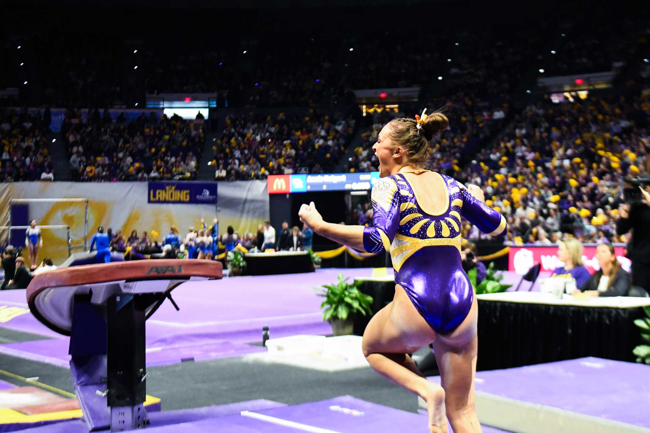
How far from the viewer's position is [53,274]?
12.0 feet

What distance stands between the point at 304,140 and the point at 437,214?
81.9 feet

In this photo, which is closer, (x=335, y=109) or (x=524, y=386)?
(x=524, y=386)

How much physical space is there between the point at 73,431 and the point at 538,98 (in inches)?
1002

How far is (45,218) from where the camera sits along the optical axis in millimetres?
20156

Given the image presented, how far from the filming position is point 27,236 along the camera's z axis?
717 inches

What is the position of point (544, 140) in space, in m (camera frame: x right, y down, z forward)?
(7.86, -2.73, 23.25)

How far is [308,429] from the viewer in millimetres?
3975

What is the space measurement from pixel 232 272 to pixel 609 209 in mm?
10795

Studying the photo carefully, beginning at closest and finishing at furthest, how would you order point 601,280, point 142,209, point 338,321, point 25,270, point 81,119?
1. point 601,280
2. point 338,321
3. point 25,270
4. point 142,209
5. point 81,119

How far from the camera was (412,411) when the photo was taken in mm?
5258

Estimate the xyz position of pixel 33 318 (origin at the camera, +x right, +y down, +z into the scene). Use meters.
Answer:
(-4.68, 1.63, 10.43)

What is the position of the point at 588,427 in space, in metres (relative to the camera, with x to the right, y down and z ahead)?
(1.48, 1.18, 3.64)

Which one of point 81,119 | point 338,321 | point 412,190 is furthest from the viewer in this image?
point 81,119

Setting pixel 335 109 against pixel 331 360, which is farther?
pixel 335 109

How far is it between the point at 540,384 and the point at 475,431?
82.9 inches

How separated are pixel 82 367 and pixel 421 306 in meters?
2.90

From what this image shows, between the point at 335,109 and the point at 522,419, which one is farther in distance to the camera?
the point at 335,109

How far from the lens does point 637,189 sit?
4.92m

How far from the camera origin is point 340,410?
4477 millimetres

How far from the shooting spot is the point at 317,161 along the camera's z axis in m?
26.2

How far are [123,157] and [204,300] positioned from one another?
1437 centimetres

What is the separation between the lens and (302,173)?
24.7 m
